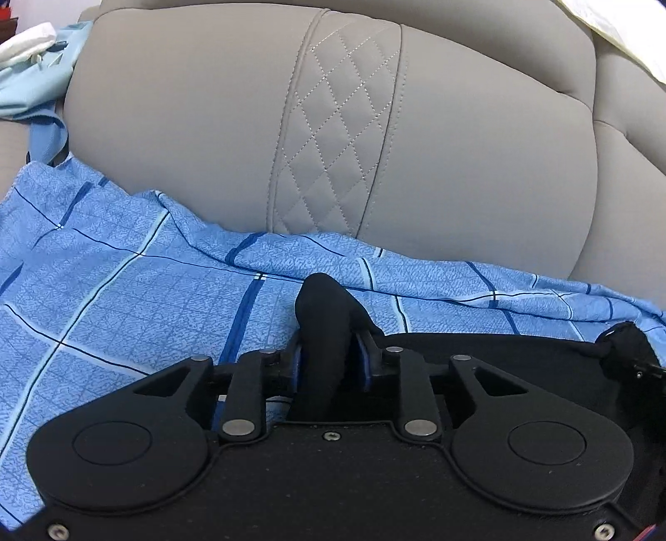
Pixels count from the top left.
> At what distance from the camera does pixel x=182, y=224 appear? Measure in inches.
10.1
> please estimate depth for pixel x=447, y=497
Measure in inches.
1.6
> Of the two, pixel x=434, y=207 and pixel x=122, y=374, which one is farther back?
pixel x=434, y=207
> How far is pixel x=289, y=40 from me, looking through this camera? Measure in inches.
9.0
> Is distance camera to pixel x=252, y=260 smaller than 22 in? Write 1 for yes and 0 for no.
1
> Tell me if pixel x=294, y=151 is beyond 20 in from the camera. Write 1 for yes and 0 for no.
0
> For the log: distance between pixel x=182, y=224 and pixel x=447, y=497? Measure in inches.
10.9
